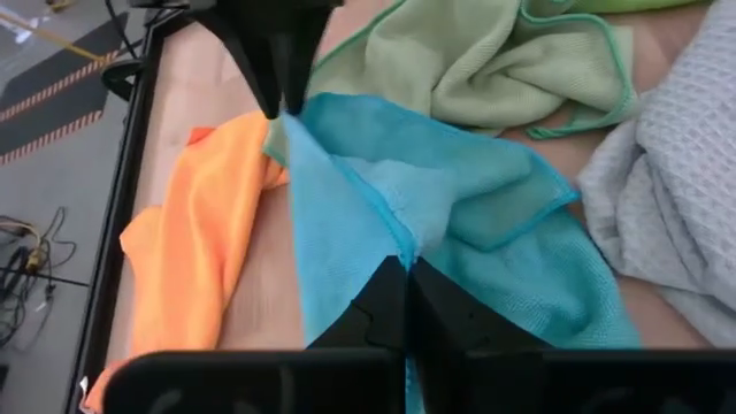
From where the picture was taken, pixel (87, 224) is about 198.1cm away.
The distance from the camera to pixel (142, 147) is 47.8cm.
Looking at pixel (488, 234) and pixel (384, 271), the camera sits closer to pixel (384, 271).
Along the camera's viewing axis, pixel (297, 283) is 31.2cm out.
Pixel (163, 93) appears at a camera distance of 51.1cm.
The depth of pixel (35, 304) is 190.2cm.
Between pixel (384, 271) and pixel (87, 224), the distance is 242.7cm.
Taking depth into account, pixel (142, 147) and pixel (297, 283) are 32.1cm apart.
